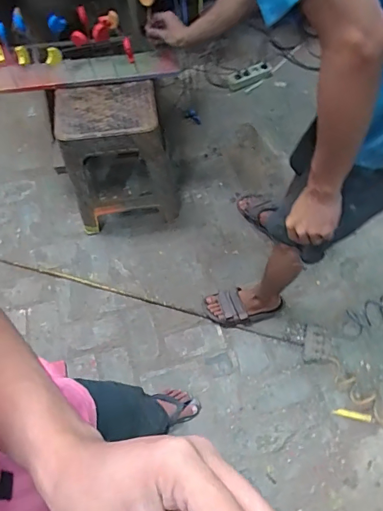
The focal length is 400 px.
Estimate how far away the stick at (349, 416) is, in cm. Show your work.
Edge pixels: (332, 410), (372, 419)
True span ≈ 12.5 cm
Apparent span = √((372 - 332)² + (419 - 410)²) = 41 px
Depth = focal length · true span / apparent span = 400 · 12.5 / 41 = 122.0 cm
